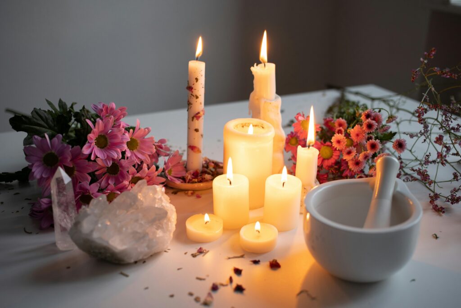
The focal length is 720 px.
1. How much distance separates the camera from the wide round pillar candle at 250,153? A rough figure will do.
It's roughly 0.87 metres from the lens.
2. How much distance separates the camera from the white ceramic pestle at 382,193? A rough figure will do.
It's roughly 0.78 metres from the lens.
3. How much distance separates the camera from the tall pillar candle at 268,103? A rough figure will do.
It's roughly 0.90 metres from the lens.
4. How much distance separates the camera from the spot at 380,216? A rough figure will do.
It's roughly 0.77 metres from the lens.
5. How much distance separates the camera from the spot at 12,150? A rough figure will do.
It's roughly 1.06 metres from the lens.
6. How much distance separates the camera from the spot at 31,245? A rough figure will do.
It's roughly 0.81 metres from the lens.
